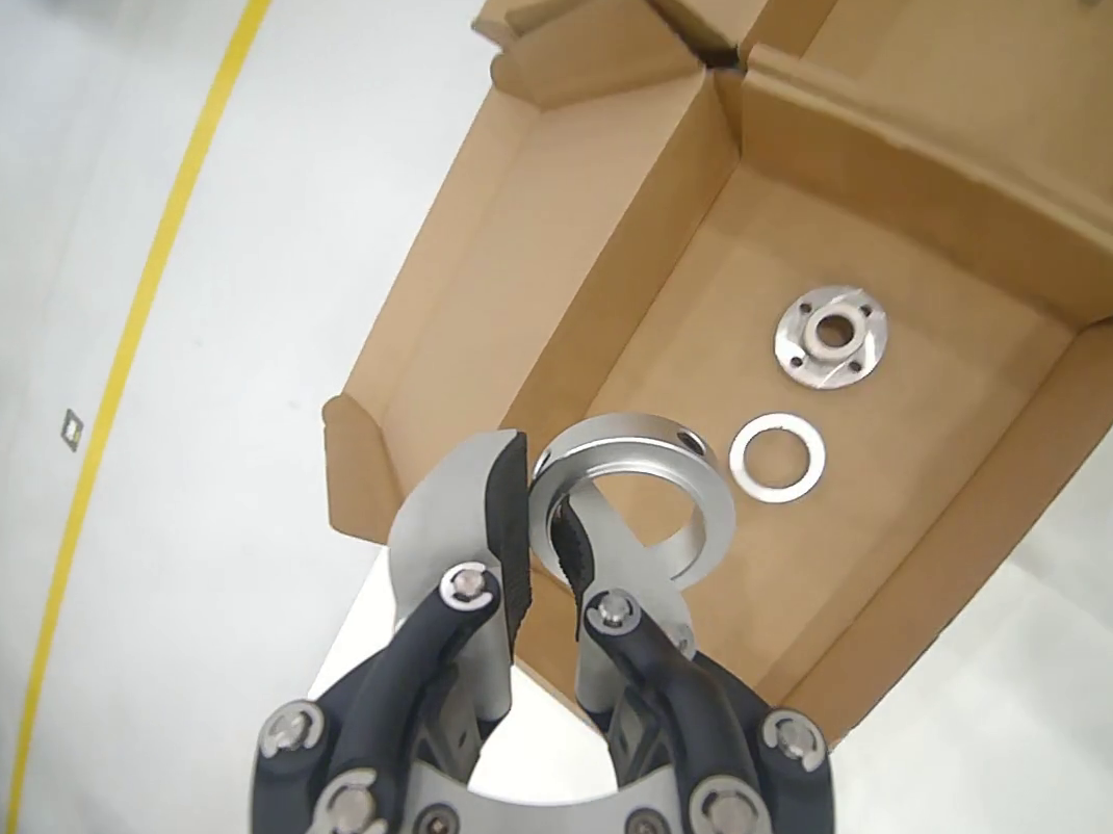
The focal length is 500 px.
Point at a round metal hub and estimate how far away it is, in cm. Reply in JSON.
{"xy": [832, 333], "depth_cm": 26.5}
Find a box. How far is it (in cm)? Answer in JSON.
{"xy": [615, 245], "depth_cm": 26.2}
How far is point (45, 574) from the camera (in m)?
1.802
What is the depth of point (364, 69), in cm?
117.2
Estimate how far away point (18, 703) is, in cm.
195.5
